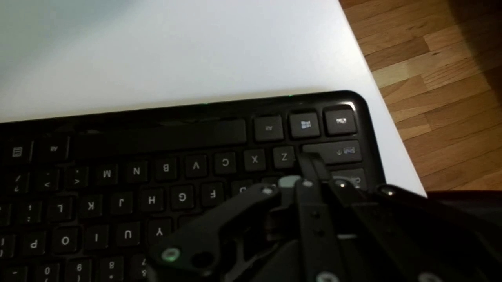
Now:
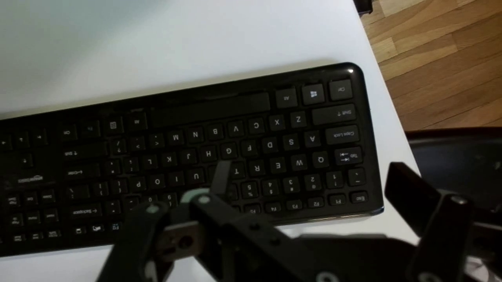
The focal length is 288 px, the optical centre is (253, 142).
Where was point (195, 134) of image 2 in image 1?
[136, 170]
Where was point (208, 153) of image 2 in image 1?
[151, 200]
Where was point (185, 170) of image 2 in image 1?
[112, 225]
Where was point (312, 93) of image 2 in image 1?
[303, 123]
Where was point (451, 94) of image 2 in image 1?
[430, 172]
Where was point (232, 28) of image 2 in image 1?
[205, 45]
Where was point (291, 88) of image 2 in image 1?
[276, 116]
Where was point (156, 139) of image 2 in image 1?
[77, 175]
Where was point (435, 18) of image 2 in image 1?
[408, 98]
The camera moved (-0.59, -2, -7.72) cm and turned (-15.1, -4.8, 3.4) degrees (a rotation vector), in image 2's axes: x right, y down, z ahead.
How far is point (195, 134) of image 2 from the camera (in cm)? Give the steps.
Same point in image 1: (136, 170)
Lens distortion: small
Corrected for the turn = (136, 170) rotated by (15.1, 4.8, -3.4) degrees = (162, 100)
Disparity in y = 100 - 134 = -34 px
Pixels from centre = 100 - 142 = -42 px
Depth = (focal length * move down - pixels from centre * move ahead) / disparity = (288 * (-2) - (-42) * (-7.72)) / (-34) = (-576 - 324.24) / (-34) = -900.24 / (-34) = 26.5 cm
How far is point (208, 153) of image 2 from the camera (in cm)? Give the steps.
Same point in image 1: (151, 200)
Lens distortion: small
Corrected for the turn = (151, 200) rotated by (15.1, 4.8, -3.4) degrees = (180, 128)
Disparity in x = 180 - 208 = -28 px
Pixels from centre = 180 - 253 = -73 px
Depth = (focal length * move right - pixels from centre * move ahead) / disparity = (288 * (-0.59) - (-73) * (-7.72)) / (-28) = (-169.92 - 563.56) / (-28) = -733.48 / (-28) = 26.2 cm
